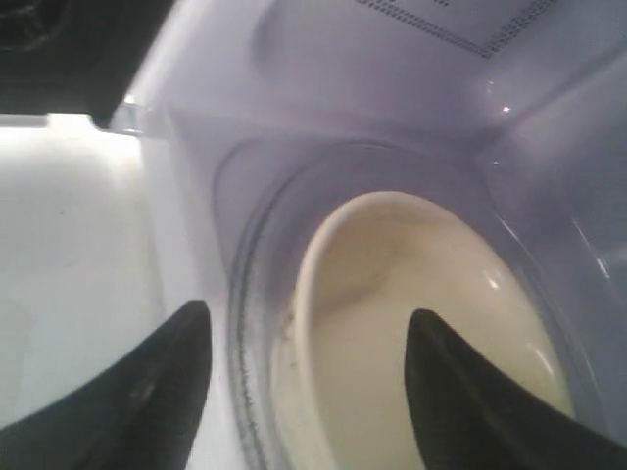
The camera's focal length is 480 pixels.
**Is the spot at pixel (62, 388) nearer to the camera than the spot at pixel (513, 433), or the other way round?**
spot at pixel (513, 433)

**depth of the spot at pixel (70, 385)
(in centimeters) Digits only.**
18.5

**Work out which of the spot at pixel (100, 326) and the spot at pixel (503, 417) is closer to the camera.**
spot at pixel (503, 417)

